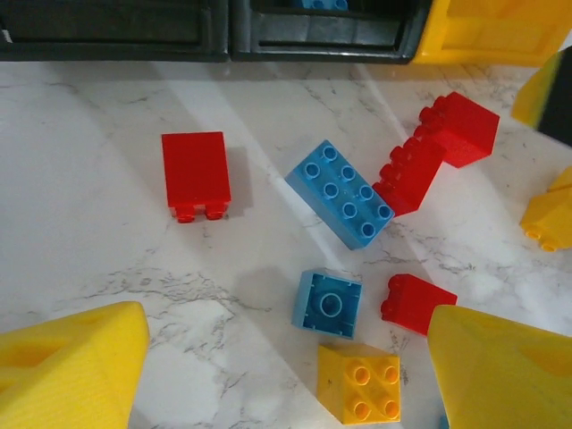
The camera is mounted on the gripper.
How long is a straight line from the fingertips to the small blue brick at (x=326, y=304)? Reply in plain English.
The distance separating the small blue brick at (x=326, y=304) from the fingertips is 10.8cm.
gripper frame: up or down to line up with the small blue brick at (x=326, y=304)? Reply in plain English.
In the gripper's own frame, the vertical direction toward the small blue brick at (x=326, y=304) is down.
